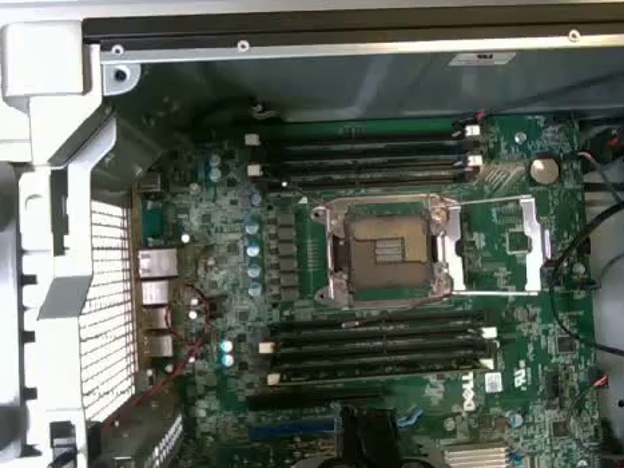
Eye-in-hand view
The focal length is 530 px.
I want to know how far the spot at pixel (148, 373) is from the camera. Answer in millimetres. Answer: 331 mm
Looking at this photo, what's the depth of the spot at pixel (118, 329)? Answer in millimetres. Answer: 279 mm
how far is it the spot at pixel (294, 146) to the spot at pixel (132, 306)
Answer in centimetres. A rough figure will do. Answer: 15 cm
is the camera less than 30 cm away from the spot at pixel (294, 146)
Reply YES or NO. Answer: NO
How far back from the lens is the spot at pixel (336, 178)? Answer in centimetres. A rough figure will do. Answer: 36 cm
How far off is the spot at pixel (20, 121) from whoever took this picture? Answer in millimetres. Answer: 370 mm
